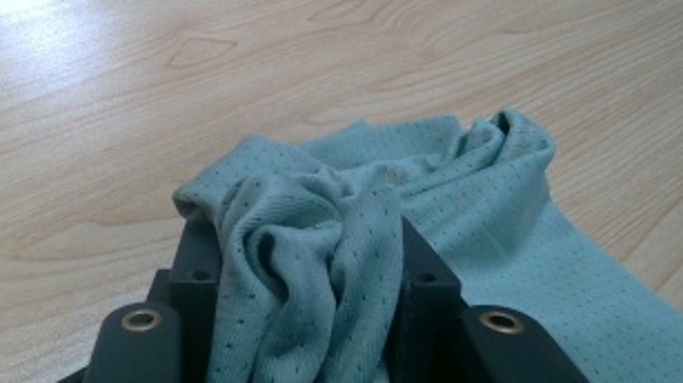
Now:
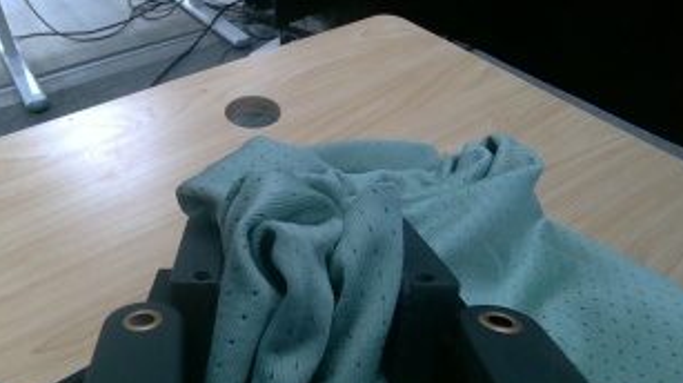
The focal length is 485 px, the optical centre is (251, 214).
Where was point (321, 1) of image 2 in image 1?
out of view
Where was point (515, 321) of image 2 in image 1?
on the gripper
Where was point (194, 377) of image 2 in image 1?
on the gripper
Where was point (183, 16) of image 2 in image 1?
out of view
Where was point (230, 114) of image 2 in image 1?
out of view
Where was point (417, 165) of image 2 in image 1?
moved
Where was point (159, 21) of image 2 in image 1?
out of view
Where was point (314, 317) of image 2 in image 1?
moved
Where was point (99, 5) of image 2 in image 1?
out of view
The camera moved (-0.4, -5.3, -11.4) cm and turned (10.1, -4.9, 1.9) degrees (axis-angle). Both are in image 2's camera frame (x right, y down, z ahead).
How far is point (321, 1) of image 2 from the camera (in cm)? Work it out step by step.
Same point in image 1: out of view, so can't triangulate
Depth: about 165.5 cm
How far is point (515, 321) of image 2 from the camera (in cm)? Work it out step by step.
Same point in image 1: it moves with the camera, so can't triangulate
Depth: about 6.8 cm
